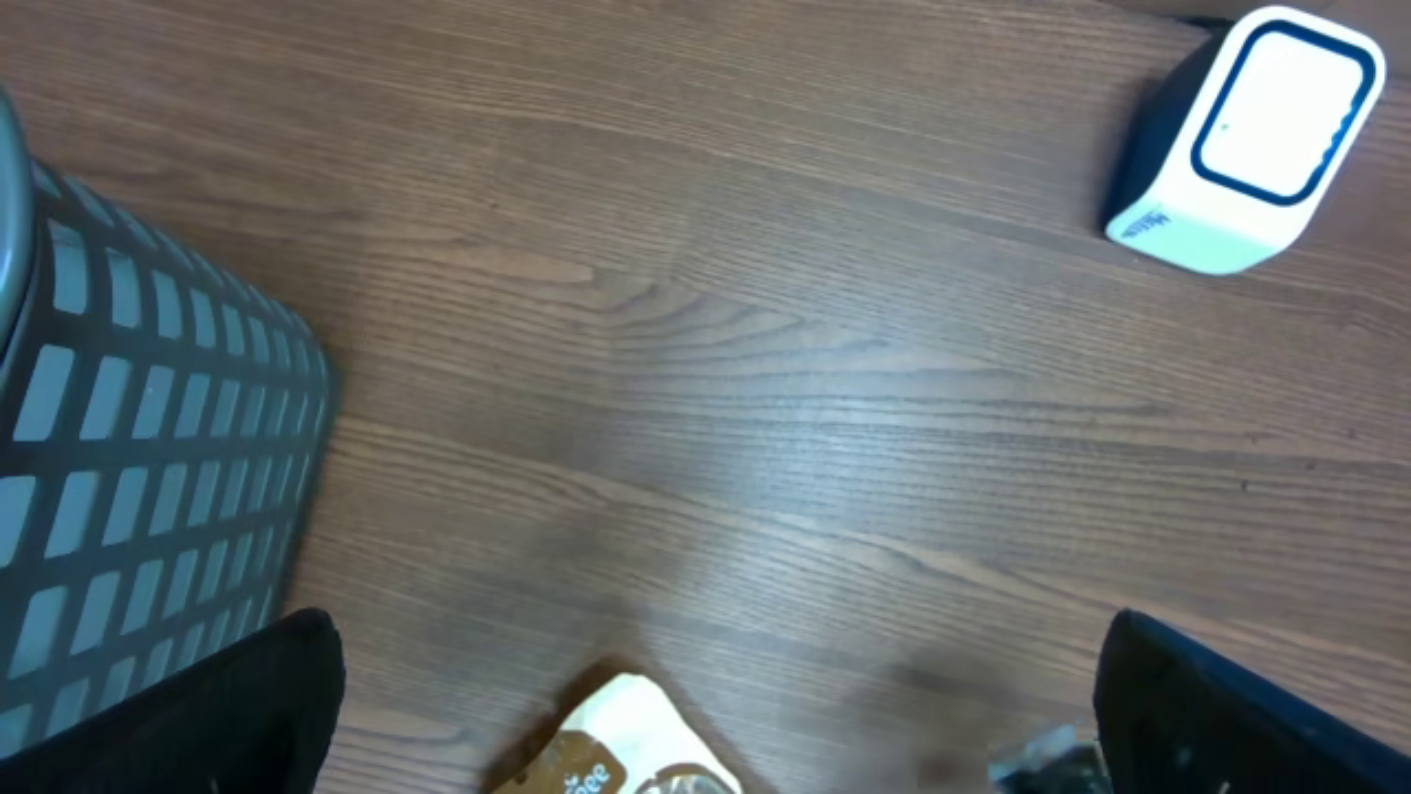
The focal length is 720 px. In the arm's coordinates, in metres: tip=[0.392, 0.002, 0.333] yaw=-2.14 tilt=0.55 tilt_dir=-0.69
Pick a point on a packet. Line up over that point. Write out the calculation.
Packet: pixel (625, 748)
Going straight down, the gripper lands at: (667, 504)
Error right in the picture ≈ -0.023 m
Error up in the picture ≈ -0.135 m
Picture right, in the arm's axes = (cos(yaw), sin(yaw)) = (cos(-2.14), sin(-2.14)) = (-0.539, -0.842)
Picture up, in the arm's axes = (-sin(yaw), cos(yaw)) = (0.842, -0.539)
Move = error right × picture right + error up × picture up = -0.023 × (-0.539, -0.842) + (-0.135) × (0.842, -0.539) = (-0.101, 0.092) m
Target = tip + move = (0.392, 0.002) + (-0.101, 0.092) = (0.291, 0.094) m
Distance to move = √((-0.101)² + 0.092²) = 0.137 m
Lined up before the move (within 0.02 m)? 0.137 ≥ 0.02, so no
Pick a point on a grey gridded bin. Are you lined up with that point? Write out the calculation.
Grey gridded bin: pixel (168, 395)
Going straight down, the gripper lands at: (667, 504)
Error right in the picture ≈ -0.177 m
Error up in the picture ≈ 0.046 m
Picture right, in the arm's axes = (cos(yaw), sin(yaw)) = (cos(-2.14), sin(-2.14)) = (-0.539, -0.842)
Picture up, in the arm's axes = (-sin(yaw), cos(yaw)) = (0.842, -0.539)
Move = error right × picture right + error up × picture up = -0.177 × (-0.539, -0.842) + 0.046 × (0.842, -0.539) = (0.134, 0.124) m
Target = tip + move = (0.392, 0.002) + (0.134, 0.124) = (0.526, 0.126) m
Distance to move = √(0.134² + 0.124²) = 0.183 m
Lined up (within 0.02 m)? 0.183 ≥ 0.02, so no
